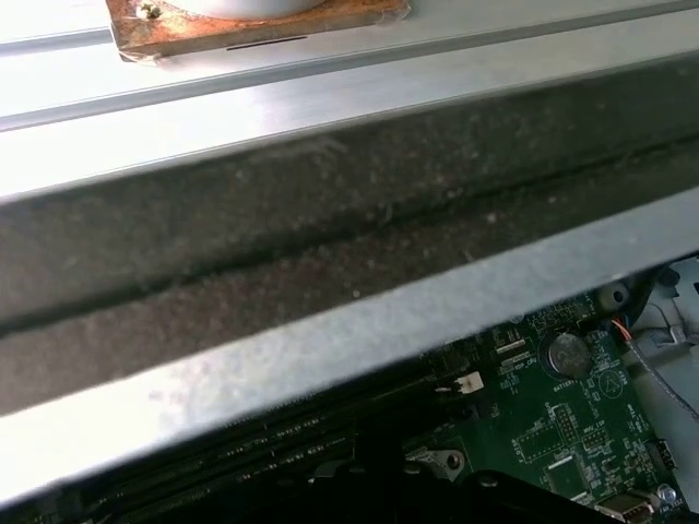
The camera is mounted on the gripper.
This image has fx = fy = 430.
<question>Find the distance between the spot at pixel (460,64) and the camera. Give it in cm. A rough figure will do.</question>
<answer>25</answer>
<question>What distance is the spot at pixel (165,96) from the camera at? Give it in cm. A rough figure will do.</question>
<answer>21</answer>
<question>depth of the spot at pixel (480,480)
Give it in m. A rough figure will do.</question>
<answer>0.10</answer>
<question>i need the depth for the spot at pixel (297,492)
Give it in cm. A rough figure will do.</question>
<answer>9</answer>
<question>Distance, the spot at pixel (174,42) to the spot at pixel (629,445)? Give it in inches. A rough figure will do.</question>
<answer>11</answer>
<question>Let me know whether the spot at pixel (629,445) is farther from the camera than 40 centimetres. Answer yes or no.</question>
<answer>no</answer>
